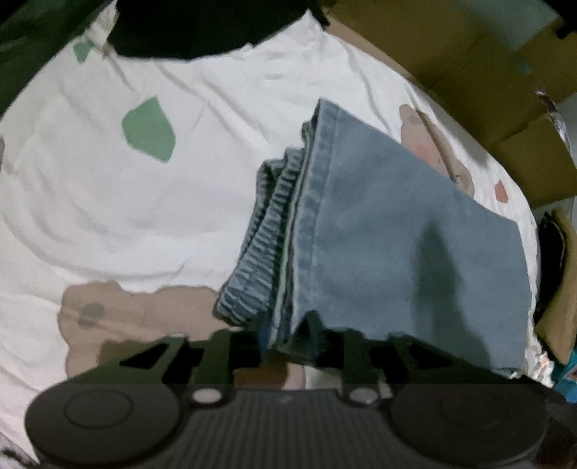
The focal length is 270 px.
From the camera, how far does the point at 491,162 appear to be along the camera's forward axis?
1.417 feet

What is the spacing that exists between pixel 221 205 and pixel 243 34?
246 mm

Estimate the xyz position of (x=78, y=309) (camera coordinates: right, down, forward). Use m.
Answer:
(-0.170, 0.044, 0.167)

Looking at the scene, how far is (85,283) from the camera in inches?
6.81

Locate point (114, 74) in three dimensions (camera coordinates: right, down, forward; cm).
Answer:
(-20.4, -21.2, 21.2)

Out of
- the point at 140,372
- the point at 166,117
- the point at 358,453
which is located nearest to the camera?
the point at 358,453

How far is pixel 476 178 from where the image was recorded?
38.0 cm

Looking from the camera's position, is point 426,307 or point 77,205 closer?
point 77,205

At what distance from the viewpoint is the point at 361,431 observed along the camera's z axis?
0.047 metres

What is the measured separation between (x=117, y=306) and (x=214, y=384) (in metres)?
0.164

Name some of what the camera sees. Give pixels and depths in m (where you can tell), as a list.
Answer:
- dark garment [202, 29]
- white bed sheet [144, 217]: 0.201 m

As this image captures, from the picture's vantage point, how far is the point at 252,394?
2.41 inches

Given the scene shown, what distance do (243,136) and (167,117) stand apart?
8.1 centimetres

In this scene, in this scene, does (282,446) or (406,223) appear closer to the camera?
(282,446)

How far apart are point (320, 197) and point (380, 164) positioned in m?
0.082

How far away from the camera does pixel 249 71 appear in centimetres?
27.2

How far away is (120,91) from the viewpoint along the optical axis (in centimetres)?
21.2

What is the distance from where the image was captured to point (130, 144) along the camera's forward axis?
206 millimetres
